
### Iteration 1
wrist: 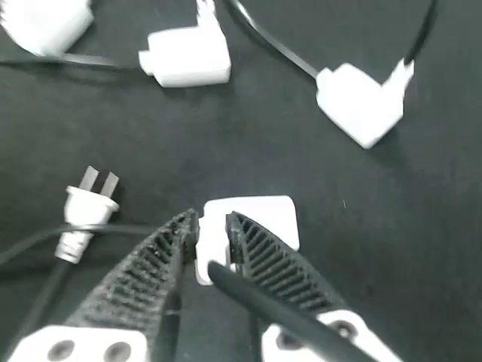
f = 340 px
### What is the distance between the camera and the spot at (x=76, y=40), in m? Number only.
0.240

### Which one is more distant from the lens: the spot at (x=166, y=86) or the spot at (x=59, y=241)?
spot at (x=166, y=86)

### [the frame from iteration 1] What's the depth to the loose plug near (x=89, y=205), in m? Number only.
0.188

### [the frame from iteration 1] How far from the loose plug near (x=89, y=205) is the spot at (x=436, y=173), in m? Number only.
0.212


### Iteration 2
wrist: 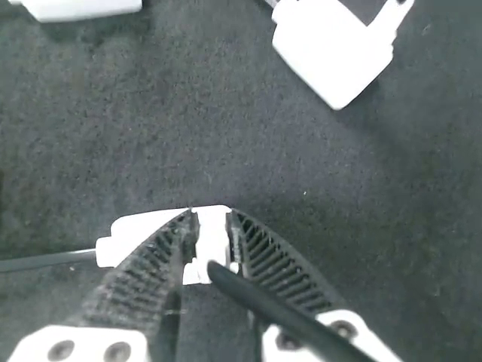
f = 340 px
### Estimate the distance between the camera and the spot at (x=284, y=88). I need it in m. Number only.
0.166

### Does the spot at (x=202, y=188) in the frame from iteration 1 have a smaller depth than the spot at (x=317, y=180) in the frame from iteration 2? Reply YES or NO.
NO


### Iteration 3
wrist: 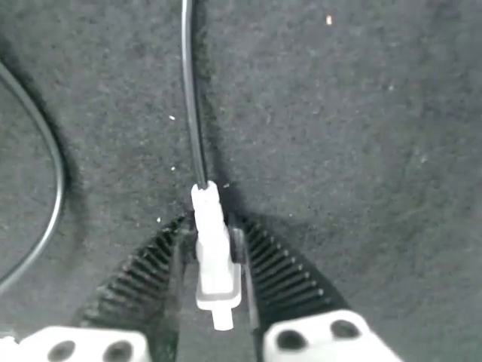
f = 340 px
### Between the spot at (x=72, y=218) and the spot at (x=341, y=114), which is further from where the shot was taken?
spot at (x=72, y=218)

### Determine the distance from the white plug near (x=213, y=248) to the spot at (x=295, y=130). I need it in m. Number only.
0.046

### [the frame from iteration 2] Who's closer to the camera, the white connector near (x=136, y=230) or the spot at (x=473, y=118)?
white connector near (x=136, y=230)

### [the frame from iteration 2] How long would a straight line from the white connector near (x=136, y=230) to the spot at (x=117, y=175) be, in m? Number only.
0.037

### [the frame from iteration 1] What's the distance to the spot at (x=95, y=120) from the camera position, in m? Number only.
0.219

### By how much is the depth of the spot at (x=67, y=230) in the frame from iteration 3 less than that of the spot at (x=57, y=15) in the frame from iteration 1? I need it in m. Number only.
0.100

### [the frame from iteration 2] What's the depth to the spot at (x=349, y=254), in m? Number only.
0.161

